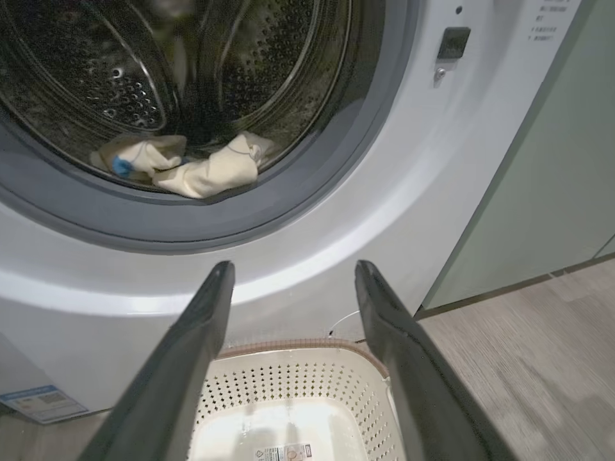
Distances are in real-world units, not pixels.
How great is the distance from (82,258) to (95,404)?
0.308 m

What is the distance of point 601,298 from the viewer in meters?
0.694

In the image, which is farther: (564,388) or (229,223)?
(564,388)

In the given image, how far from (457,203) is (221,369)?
0.357 m

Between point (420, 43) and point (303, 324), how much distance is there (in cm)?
35.1

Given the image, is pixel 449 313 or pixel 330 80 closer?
pixel 330 80

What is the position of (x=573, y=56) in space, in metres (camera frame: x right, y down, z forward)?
(0.225, -0.147, 0.257)

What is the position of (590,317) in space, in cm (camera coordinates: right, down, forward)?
(59.5, 18.4, 65.6)

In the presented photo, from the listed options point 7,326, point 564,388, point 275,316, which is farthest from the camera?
point 564,388

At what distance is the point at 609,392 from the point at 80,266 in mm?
824

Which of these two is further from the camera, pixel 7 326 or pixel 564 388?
pixel 564 388

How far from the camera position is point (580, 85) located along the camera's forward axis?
0.284 metres

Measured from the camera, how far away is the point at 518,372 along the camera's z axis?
22.07 inches

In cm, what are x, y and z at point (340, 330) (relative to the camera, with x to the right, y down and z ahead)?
(5.0, 15.7, 49.3)

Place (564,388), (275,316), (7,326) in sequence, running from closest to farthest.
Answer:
(7,326) < (275,316) < (564,388)

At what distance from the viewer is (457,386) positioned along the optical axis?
6.2cm

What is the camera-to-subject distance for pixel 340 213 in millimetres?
332

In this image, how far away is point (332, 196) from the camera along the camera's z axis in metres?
0.313

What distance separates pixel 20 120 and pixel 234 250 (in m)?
0.216

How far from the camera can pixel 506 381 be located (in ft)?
1.792

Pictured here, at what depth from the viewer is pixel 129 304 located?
315mm

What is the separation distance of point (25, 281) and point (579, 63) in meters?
0.524

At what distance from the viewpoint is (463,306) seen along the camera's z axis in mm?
656
